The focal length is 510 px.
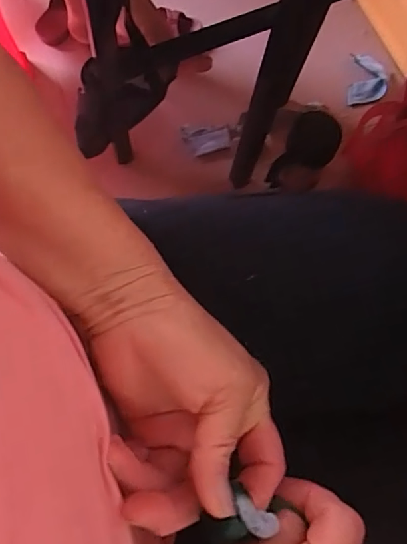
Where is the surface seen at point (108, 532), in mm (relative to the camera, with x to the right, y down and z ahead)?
(-43, 117, 237)

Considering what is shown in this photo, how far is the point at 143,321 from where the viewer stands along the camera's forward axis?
0.26 m

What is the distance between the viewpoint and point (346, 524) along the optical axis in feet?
0.86

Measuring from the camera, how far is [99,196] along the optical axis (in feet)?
0.85

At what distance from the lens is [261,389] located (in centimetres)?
28.5

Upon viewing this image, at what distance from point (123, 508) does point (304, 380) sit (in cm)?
21.0

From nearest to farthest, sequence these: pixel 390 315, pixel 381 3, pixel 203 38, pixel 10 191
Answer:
pixel 10 191, pixel 390 315, pixel 203 38, pixel 381 3

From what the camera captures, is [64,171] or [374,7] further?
[374,7]

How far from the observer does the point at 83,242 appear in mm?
257

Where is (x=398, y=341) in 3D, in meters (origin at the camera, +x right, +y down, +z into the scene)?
(0.153, 0.054, 0.416)

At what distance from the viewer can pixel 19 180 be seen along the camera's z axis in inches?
9.66

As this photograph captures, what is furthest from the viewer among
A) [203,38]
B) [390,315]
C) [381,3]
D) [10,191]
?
[381,3]

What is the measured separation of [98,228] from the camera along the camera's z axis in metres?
0.26

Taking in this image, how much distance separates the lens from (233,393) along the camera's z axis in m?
0.26

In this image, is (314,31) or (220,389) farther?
(314,31)

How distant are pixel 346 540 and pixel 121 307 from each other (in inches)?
6.11

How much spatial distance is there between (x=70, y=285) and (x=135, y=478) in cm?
10.1

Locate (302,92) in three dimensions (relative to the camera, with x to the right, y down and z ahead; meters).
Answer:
(0.213, -0.386, 1.078)

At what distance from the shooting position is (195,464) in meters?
0.26

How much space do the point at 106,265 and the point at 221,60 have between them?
0.93 meters

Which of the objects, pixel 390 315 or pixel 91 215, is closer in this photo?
pixel 91 215

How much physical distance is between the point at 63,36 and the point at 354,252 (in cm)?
96.9

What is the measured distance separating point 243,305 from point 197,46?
0.50 metres
